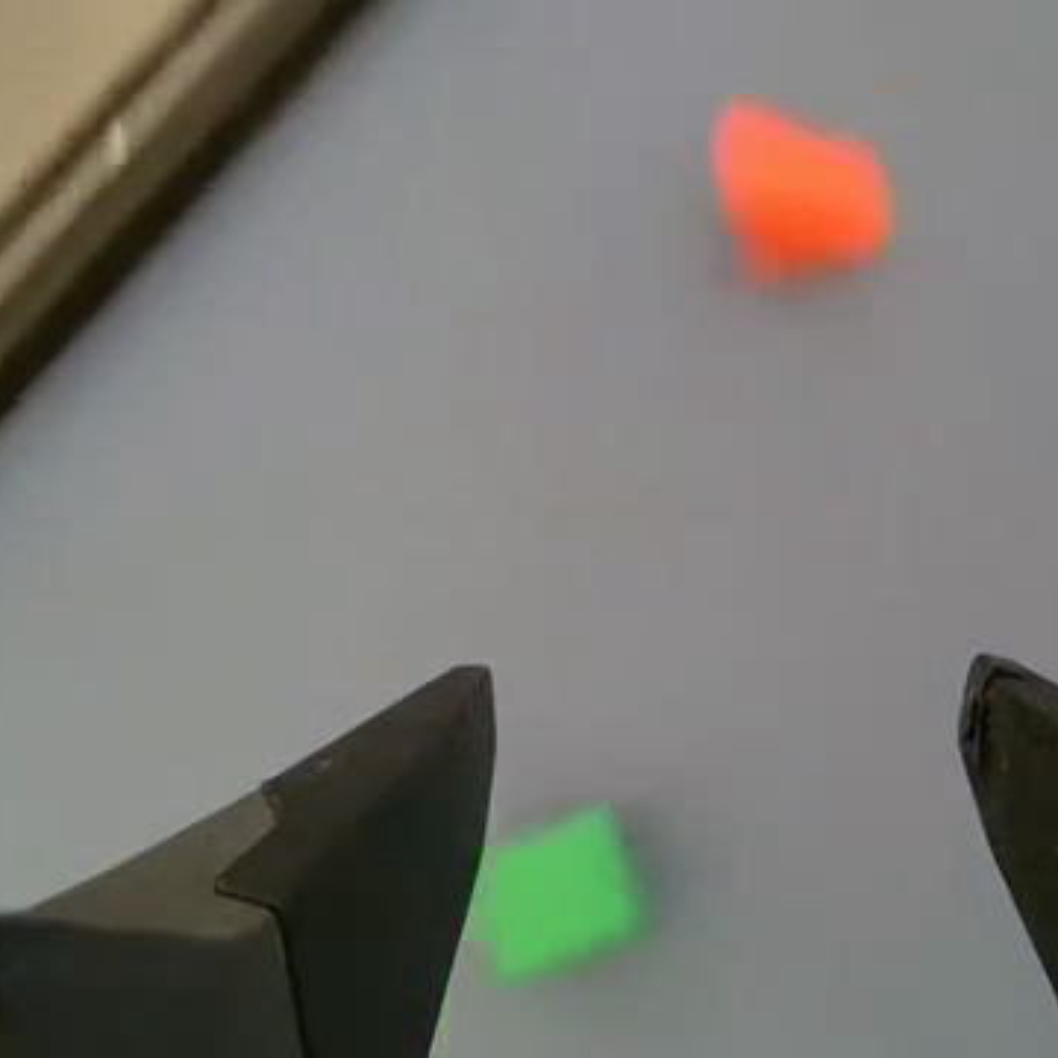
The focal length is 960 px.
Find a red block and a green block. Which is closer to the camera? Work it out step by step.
Red block: at (803, 192), depth ≈ 25.2 cm
Green block: at (562, 889), depth ≈ 22.4 cm
Comparison: 22.4 < 25.2
Answer: green block
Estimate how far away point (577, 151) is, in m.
0.293
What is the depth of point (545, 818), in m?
0.245
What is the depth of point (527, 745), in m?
0.251
